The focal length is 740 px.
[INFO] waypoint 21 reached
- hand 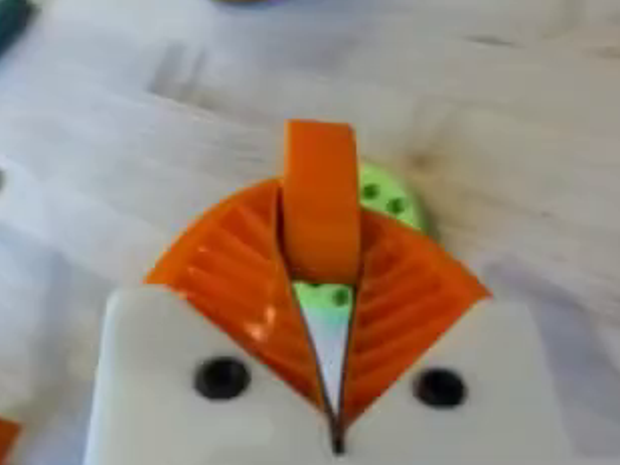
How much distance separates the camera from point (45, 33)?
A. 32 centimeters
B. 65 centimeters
B
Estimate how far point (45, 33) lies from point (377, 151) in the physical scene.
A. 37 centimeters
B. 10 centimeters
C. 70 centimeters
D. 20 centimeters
A
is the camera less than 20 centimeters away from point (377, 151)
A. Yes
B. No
B
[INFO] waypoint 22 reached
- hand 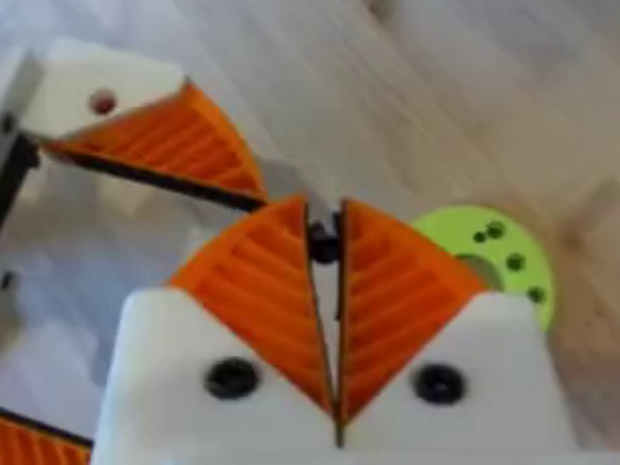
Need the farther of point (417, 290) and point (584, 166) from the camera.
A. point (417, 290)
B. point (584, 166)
B
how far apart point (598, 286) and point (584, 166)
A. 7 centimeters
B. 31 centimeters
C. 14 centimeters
A
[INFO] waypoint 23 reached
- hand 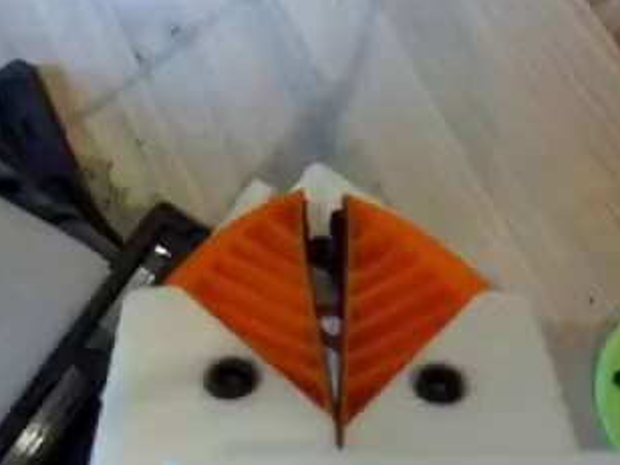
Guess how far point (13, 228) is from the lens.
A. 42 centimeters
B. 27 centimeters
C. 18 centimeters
C
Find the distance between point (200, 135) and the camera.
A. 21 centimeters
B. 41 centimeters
B
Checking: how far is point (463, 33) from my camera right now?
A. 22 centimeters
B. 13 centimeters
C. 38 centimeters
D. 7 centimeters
C
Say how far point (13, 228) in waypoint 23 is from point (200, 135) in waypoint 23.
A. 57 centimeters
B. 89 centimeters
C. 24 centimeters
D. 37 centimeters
C
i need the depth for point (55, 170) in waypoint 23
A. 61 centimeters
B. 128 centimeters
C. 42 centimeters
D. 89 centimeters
C
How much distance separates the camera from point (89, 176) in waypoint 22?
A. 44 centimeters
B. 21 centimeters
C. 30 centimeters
A
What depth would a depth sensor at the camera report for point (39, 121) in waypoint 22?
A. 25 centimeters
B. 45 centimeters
A
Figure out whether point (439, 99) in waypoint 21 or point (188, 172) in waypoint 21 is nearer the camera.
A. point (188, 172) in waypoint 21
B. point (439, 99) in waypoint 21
B
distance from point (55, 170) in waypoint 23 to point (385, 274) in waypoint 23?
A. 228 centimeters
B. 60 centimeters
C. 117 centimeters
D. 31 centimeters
D
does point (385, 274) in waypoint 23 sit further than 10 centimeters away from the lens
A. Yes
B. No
A
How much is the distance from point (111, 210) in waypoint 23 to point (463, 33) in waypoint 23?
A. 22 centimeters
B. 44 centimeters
A
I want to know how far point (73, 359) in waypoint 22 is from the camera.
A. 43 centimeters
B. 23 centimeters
A
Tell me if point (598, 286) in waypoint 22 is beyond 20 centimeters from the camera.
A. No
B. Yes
B
